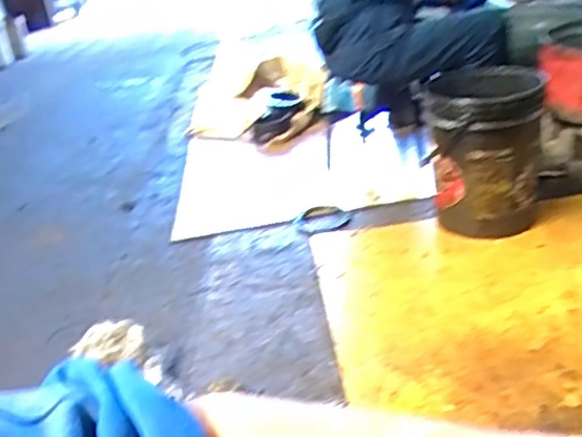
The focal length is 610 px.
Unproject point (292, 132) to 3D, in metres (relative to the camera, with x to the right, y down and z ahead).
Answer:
(0.007, -0.372, 2.637)

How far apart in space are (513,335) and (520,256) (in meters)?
0.294

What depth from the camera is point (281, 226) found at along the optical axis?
186.0 centimetres

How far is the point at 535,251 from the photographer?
1.515 m

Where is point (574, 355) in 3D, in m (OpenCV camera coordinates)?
(0.555, 0.269, 1.190)

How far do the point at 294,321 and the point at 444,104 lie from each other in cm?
66.4

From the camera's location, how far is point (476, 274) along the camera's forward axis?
4.781 feet

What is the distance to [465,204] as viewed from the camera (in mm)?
1594

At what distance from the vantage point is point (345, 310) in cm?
142.7

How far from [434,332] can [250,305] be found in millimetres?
451

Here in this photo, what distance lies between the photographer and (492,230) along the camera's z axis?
162.7cm

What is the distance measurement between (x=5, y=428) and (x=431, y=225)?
5.113 ft

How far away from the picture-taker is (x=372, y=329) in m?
1.348

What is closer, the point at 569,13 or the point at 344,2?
the point at 344,2

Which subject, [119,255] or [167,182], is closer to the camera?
[119,255]

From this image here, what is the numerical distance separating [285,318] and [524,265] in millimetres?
591

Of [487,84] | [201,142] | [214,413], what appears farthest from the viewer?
[201,142]

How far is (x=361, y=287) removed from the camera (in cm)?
149.6

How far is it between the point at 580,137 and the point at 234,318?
3.803ft

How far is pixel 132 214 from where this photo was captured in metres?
2.139

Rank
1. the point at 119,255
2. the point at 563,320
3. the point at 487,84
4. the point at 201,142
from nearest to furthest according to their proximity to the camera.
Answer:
the point at 563,320
the point at 487,84
the point at 119,255
the point at 201,142

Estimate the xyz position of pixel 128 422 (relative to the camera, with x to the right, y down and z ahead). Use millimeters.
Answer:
(-65, 81, 241)

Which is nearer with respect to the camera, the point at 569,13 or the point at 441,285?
the point at 441,285
